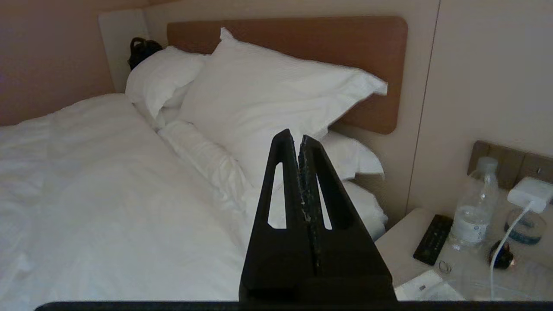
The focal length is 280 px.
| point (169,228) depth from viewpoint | 600 mm. |
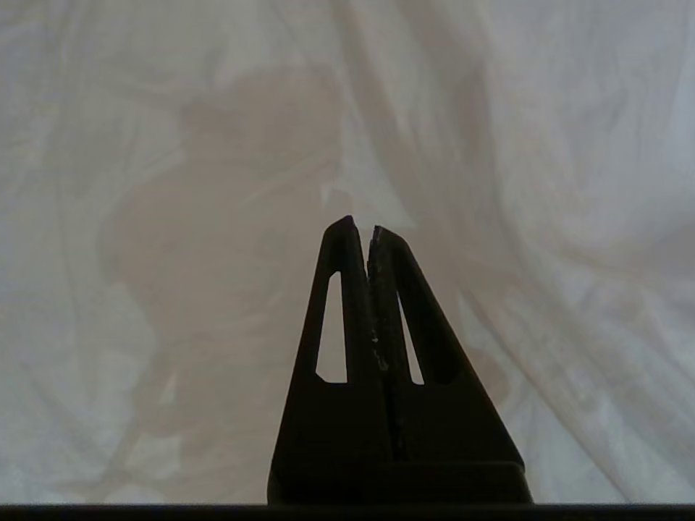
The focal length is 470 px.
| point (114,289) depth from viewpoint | 212 mm. |
